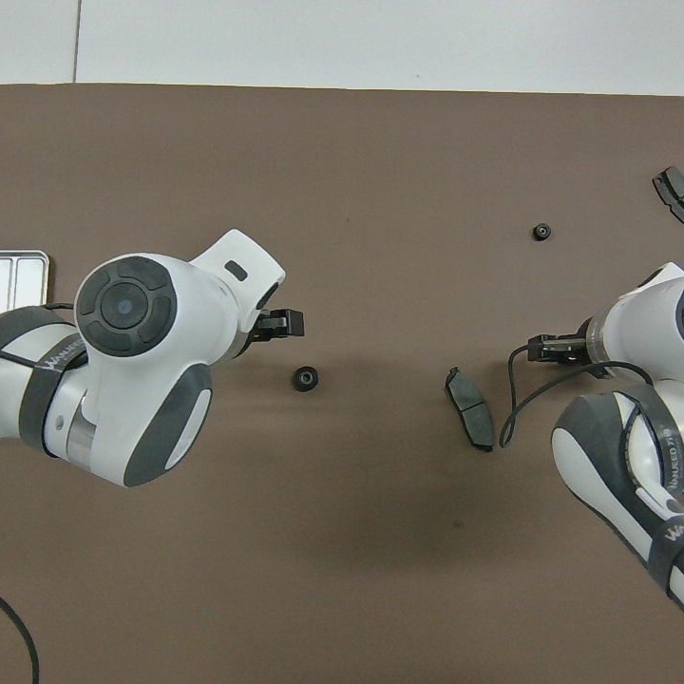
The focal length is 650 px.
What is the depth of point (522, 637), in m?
0.83
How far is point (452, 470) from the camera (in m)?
0.86
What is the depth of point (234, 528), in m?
0.85
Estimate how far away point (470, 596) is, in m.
0.84
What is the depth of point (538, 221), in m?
0.90
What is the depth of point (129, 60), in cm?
93.5
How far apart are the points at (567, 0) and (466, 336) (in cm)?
53.1
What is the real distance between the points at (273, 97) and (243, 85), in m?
0.05
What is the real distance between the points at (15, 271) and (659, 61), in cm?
95.7
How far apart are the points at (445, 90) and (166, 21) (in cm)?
41.6
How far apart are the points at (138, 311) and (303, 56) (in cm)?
63.5
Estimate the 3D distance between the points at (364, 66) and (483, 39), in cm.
17.9
